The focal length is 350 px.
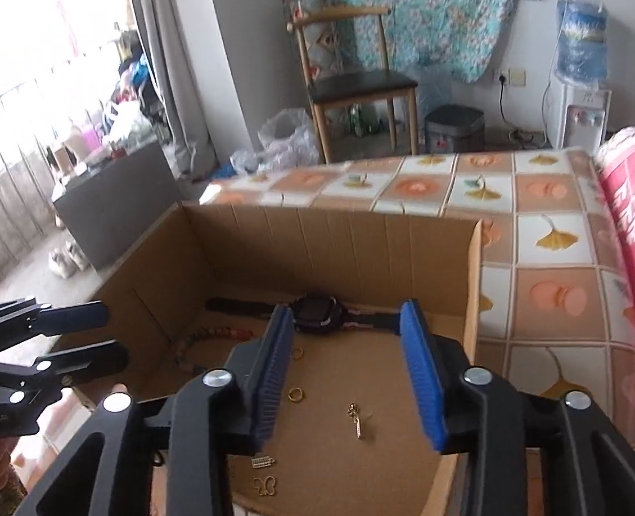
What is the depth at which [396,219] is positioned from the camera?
0.26 m

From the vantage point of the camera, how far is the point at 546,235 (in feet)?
1.10

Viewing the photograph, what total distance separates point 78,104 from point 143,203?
1350 mm

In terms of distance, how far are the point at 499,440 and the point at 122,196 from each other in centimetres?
152.6

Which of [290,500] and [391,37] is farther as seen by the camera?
[391,37]

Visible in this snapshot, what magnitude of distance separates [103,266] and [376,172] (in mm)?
1361

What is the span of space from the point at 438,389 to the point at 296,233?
9.59 inches

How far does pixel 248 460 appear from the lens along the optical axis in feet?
0.78

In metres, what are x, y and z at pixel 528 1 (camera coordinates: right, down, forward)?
(0.955, -1.164, 1.037)

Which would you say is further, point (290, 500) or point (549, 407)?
point (290, 500)

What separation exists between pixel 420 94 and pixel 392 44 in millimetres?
378

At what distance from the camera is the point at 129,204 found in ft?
4.32

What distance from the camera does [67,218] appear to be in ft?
3.80

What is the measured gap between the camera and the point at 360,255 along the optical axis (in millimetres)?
293

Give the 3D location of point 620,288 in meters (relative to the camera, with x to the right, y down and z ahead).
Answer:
(0.301, 0.040, 0.248)

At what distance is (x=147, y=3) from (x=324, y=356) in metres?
1.70

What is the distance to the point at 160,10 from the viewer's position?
3.890ft

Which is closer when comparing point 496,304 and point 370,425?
point 370,425

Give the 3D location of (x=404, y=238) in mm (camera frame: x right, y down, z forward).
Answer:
(67, -15, 264)

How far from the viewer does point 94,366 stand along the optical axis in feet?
0.47

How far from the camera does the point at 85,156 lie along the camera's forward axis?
134.5 cm

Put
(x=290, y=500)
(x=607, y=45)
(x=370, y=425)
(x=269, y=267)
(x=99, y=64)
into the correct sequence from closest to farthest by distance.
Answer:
(x=290, y=500) < (x=370, y=425) < (x=269, y=267) < (x=607, y=45) < (x=99, y=64)

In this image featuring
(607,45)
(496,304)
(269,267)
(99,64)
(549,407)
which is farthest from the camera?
(99,64)
